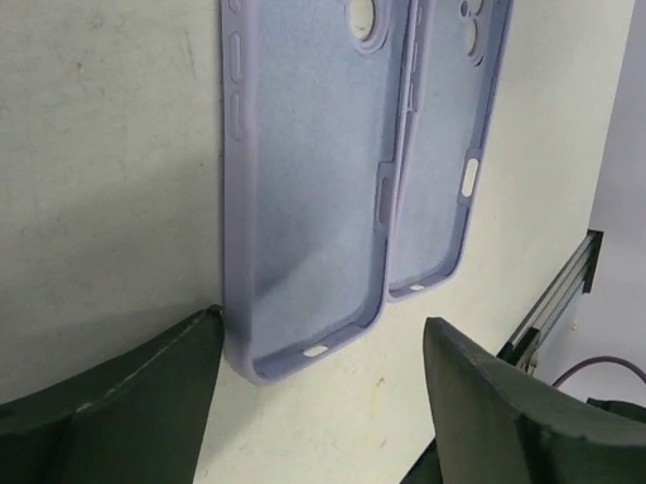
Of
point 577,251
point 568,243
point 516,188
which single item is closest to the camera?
point 516,188

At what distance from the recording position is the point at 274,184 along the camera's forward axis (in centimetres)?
15.7

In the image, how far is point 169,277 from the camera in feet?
0.45

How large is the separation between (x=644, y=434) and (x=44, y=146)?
118mm

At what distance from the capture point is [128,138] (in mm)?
118

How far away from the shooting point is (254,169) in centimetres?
14.0

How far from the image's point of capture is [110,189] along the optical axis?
0.12 metres

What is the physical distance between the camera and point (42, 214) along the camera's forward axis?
0.11 m

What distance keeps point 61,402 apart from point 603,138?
56.2 cm

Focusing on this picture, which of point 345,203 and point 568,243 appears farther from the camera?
point 568,243

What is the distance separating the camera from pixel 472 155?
25.4 cm

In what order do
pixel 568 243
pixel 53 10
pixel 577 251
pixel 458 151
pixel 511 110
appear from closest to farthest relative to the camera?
1. pixel 53 10
2. pixel 458 151
3. pixel 511 110
4. pixel 568 243
5. pixel 577 251

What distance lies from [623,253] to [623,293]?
0.06 metres

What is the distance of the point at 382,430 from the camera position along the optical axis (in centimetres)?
27.4

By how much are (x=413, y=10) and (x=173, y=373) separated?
0.15 meters

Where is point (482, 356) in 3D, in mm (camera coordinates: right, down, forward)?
(34, 24, 104)

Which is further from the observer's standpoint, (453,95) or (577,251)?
(577,251)

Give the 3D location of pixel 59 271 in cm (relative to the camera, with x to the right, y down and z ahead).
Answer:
(-6.0, 0.7, 11.3)

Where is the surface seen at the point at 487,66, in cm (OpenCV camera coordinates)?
(8.1, -8.7, 24.6)

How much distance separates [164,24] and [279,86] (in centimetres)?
3.9

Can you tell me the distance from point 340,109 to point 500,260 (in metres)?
0.23

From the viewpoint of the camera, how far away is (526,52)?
0.951 ft

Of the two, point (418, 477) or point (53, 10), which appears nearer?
point (53, 10)
